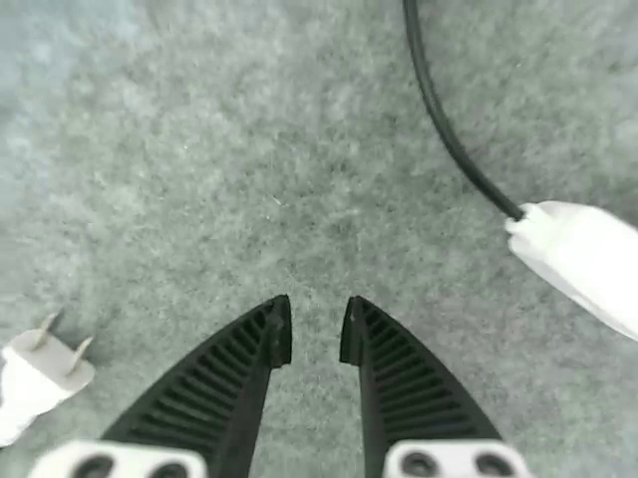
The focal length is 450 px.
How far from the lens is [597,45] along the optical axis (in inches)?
5.26

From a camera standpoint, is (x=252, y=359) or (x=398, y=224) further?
(x=398, y=224)

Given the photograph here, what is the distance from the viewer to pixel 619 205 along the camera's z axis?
0.469 feet

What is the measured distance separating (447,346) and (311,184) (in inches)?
2.74

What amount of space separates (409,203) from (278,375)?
0.071 meters

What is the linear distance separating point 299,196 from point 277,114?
0.025 m

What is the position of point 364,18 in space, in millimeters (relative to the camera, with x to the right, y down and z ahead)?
(10, -63, 129)

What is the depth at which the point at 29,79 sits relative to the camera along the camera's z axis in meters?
0.129

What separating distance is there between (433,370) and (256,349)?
0.041 meters

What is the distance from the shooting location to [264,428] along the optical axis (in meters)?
0.152

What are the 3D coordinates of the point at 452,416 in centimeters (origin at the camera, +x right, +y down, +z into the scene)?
(2.3, 3.4, 8.5)

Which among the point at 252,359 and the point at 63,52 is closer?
the point at 252,359

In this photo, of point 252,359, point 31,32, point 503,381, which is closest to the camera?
point 252,359

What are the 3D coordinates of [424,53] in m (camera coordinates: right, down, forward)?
(0.028, -0.055, 0.132)

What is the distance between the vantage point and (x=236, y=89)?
5.19 inches

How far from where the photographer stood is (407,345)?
0.350 feet

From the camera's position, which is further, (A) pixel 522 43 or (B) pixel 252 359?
(A) pixel 522 43

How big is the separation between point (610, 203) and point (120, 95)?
0.503 feet

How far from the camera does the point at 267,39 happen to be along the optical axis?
5.09 inches

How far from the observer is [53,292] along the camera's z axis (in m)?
0.141

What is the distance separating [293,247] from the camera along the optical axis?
0.463ft

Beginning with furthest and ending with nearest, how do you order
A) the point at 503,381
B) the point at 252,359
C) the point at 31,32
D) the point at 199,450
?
1. the point at 503,381
2. the point at 31,32
3. the point at 252,359
4. the point at 199,450

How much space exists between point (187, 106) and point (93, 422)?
108 millimetres
